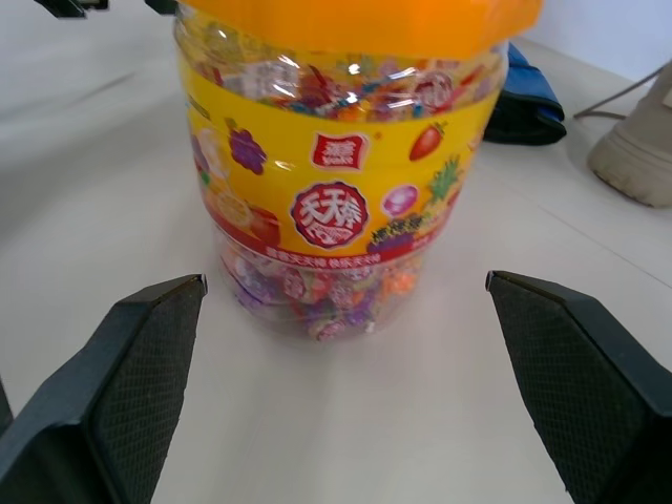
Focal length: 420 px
Quick sanity check: the point at x=316, y=229 more than 10 in out from the camera? No
I'd like the distance from the camera to the point at x=263, y=193. [inches] No need to be exact. Looks like 7 in.
Give a pixel on the jar, and its distance along the optical axis in inches. If something is missing from the image, reply 'missing'. x=336, y=177, 6 in
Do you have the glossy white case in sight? No
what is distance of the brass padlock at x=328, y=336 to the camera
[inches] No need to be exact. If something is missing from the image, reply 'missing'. missing
